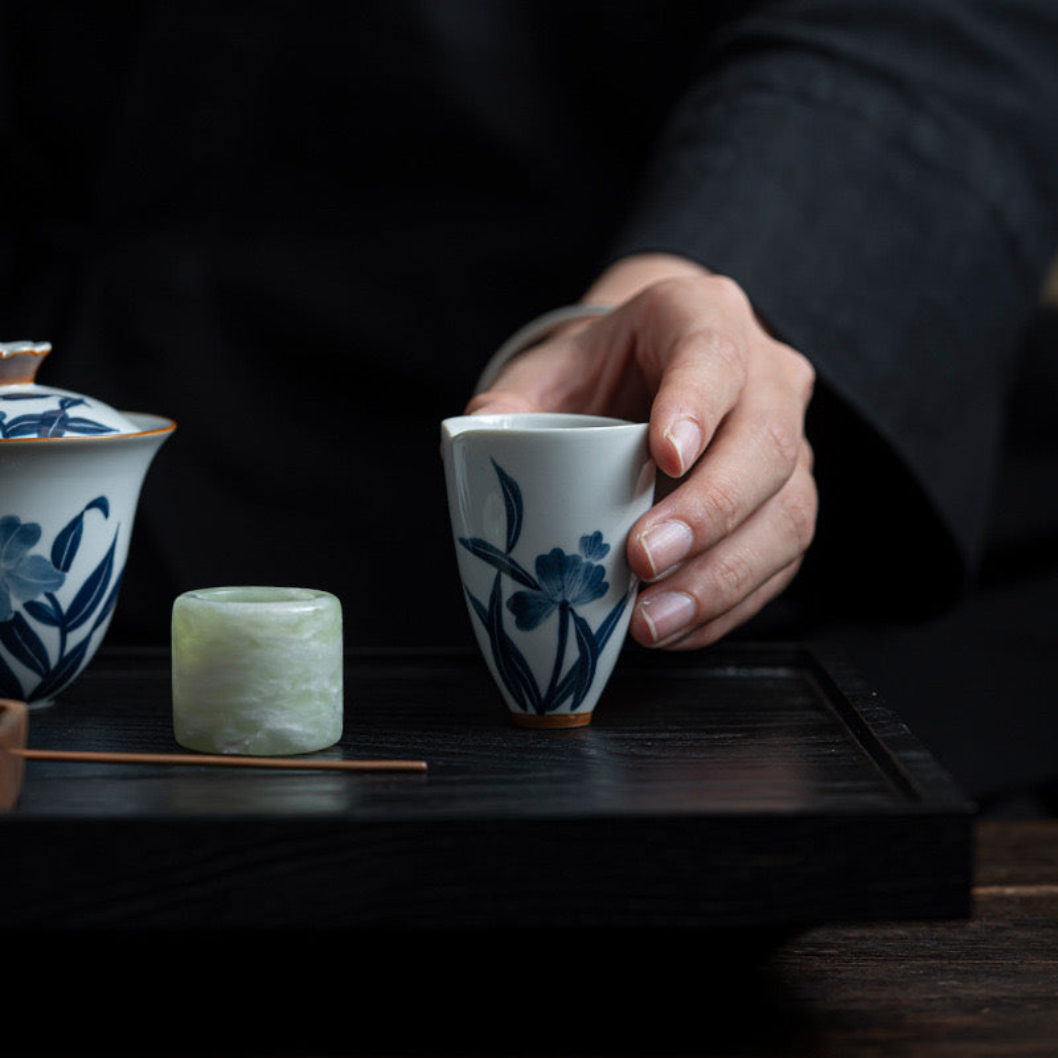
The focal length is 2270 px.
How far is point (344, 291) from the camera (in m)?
0.755
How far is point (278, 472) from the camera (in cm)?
75.4
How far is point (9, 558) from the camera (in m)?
0.536
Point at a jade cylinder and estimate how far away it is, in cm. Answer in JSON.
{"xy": [257, 671], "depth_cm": 51.2}
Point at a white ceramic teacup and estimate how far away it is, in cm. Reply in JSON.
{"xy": [548, 550], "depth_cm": 53.3}
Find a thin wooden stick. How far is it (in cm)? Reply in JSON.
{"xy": [201, 759], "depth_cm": 50.4}
